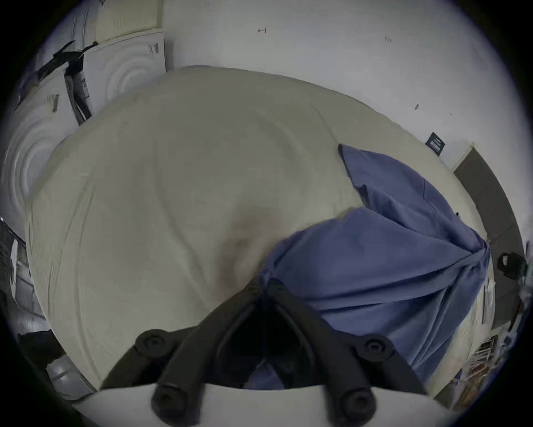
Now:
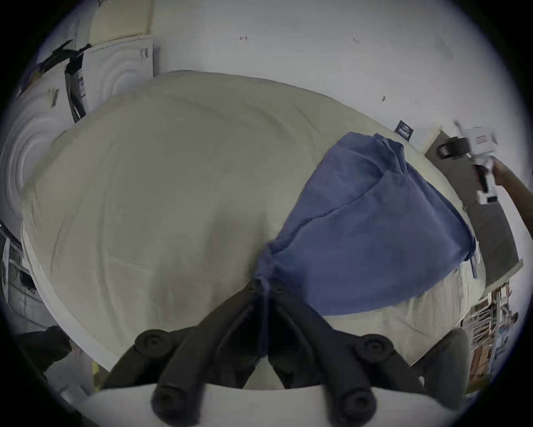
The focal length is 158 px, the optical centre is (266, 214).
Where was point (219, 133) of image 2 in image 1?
[202, 174]
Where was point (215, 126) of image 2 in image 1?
[199, 161]
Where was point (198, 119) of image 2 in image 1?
[183, 145]
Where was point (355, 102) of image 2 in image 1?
[386, 108]
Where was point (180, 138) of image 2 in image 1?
[152, 183]
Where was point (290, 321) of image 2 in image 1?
on the gripper
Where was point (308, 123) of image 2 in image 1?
[334, 146]
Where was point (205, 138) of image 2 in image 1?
[182, 185]
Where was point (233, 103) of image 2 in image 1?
[237, 115]
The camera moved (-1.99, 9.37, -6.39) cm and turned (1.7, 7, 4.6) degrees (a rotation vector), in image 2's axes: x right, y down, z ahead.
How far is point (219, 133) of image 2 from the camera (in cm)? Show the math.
In image 1: (202, 174)
Lens distortion: too large to triangulate
Depth ≈ 21.8 cm
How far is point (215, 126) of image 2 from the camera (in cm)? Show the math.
In image 1: (199, 161)
Lens distortion: too large to triangulate
Depth ≈ 22.7 cm
